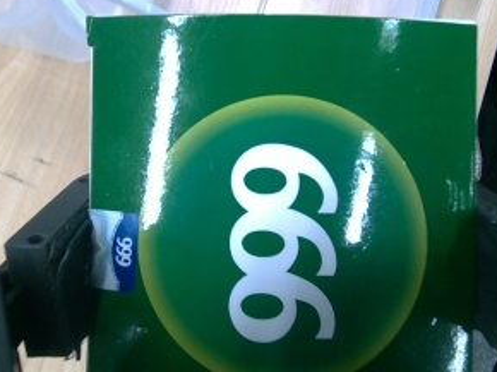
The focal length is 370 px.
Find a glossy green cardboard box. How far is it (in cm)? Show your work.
Location: (285, 124)
Edges: (91, 192), (473, 192)
Size in the image = 473 − 91 = 382 px
Physical size ≈ 7.5 cm
Depth = focal length × physical size ÷ size in the image = 370 × 7.5 ÷ 382 = 7.3 cm
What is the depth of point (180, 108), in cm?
7.3
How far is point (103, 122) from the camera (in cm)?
7.4
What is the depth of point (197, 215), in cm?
7.3
